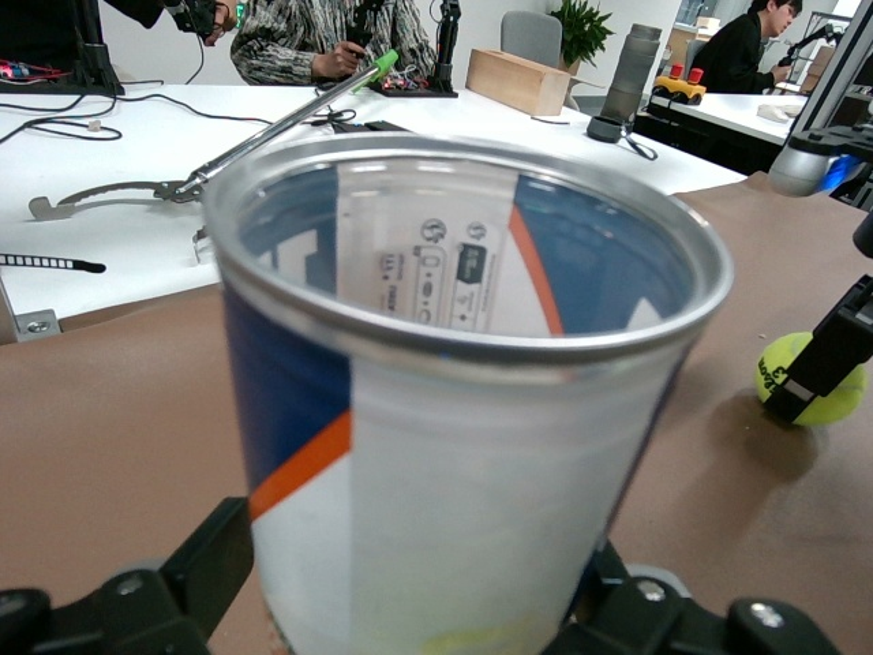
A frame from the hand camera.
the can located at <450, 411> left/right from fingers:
right 0.5 inches
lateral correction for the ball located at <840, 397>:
right 11.1 inches
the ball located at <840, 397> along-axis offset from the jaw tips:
7.6 inches
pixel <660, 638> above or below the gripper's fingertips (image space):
below
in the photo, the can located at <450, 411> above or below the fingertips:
above
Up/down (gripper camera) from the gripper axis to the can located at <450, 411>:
up
